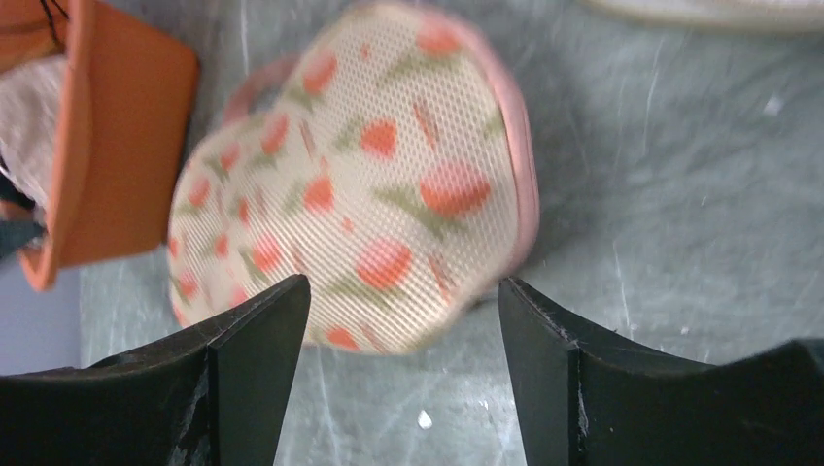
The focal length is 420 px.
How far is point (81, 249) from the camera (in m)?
0.372
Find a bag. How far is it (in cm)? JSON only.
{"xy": [361, 188], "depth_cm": 19.4}
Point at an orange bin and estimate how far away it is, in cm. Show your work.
Location: (129, 82)
Endpoints: (55, 143), (179, 164)
Apparent size = √((179 − 55)² + (164 − 143)²) = 126 px
Physical size ≈ 10.7 cm
Depth = focal length × physical size / apparent size = 420 × 10.7 / 126 = 35.7 cm
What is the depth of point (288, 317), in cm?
12.5
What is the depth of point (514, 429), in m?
0.208
